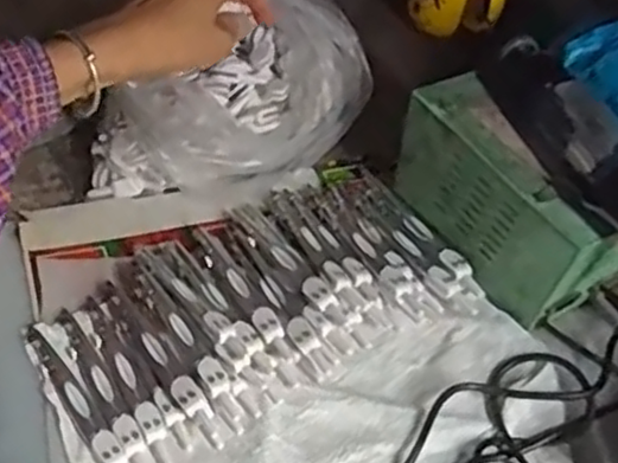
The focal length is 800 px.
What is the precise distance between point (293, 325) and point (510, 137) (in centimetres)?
19.0

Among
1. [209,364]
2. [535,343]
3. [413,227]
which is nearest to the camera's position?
[209,364]

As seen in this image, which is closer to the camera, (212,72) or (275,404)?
(275,404)

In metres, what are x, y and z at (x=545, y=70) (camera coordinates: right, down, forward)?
(0.150, -0.104, 0.537)

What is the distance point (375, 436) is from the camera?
49.2 centimetres

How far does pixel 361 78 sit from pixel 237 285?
20.6 cm

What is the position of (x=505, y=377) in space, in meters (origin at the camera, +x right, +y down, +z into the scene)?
(0.122, 0.091, 0.526)

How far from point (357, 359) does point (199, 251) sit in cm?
13.0

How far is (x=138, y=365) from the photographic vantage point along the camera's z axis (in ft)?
1.62

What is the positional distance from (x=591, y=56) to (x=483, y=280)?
168 millimetres

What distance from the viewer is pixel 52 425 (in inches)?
18.09

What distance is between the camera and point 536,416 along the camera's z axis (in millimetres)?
510

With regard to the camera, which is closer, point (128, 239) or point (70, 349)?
point (70, 349)

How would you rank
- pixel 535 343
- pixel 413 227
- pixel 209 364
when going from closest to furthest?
pixel 209 364, pixel 535 343, pixel 413 227

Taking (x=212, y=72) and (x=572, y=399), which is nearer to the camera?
(x=572, y=399)

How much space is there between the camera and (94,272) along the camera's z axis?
1.767 ft

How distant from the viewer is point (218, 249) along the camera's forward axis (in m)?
0.56

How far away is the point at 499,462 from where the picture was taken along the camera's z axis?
49.4cm

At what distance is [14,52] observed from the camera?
397 mm

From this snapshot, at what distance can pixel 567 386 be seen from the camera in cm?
51.5

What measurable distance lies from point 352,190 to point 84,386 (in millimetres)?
255

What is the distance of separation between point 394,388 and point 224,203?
0.603 feet

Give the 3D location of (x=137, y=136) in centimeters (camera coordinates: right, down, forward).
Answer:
(-12.5, -6.9, 57.0)
